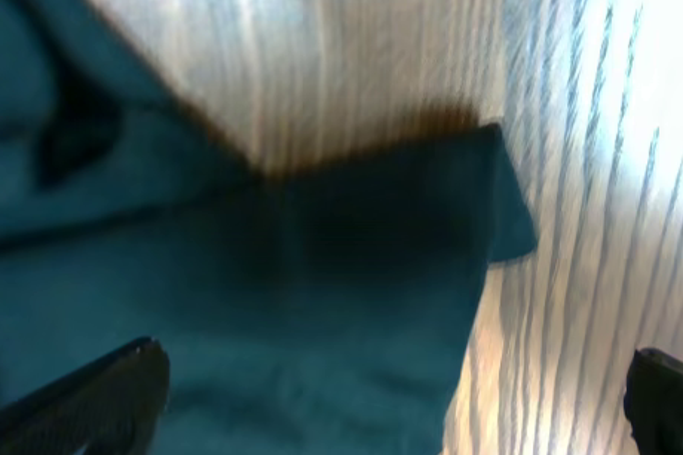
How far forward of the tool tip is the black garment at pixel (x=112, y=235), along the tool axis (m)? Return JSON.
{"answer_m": 0.069}
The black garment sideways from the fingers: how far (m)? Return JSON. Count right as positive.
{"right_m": -0.097}
